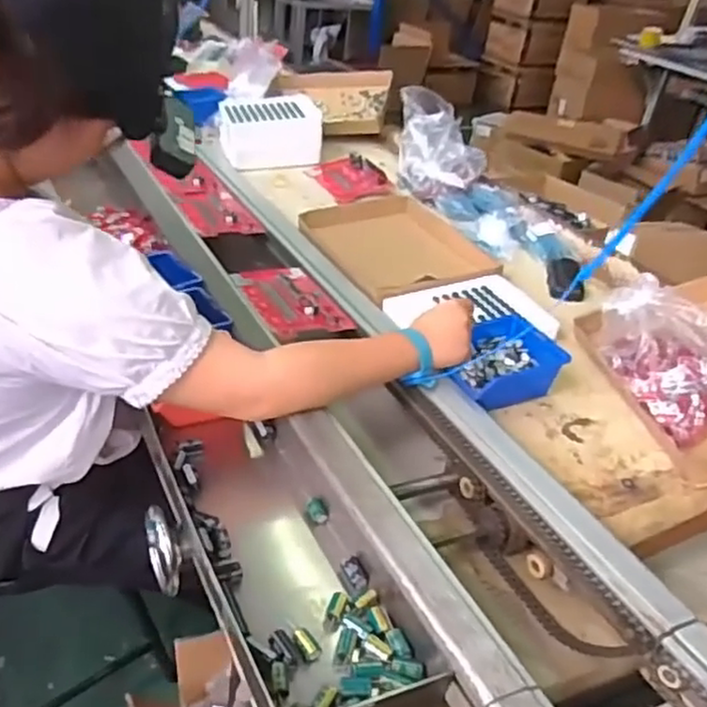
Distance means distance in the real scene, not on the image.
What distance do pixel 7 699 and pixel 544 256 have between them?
4.046ft

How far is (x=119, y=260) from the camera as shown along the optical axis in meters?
0.669

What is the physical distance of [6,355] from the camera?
0.648 metres

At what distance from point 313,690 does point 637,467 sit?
0.473 m

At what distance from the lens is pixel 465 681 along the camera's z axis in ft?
1.732

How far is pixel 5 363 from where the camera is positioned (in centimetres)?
65.3

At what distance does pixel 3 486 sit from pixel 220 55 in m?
1.818

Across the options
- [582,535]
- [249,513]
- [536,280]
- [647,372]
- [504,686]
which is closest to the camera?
[504,686]

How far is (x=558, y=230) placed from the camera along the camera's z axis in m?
1.251

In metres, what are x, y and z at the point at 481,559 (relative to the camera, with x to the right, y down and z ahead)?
(0.143, 0.238, 0.776)

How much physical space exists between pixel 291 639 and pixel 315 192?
1.002 metres

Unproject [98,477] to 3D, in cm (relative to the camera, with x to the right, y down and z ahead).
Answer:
(-32.9, 15.9, 83.1)

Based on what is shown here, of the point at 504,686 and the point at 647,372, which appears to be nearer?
the point at 504,686

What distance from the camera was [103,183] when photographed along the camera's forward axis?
60.28 inches

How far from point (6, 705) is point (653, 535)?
111.8 centimetres

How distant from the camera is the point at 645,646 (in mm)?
604

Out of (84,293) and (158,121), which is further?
(158,121)

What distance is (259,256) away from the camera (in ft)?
4.460

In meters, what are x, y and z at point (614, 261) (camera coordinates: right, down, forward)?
(0.409, -0.138, 1.173)

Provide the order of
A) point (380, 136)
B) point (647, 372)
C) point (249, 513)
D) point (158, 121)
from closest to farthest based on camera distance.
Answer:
point (158, 121), point (647, 372), point (249, 513), point (380, 136)

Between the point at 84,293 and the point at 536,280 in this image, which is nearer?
the point at 84,293

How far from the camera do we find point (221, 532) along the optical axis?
25.88 inches

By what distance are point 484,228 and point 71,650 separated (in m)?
1.192
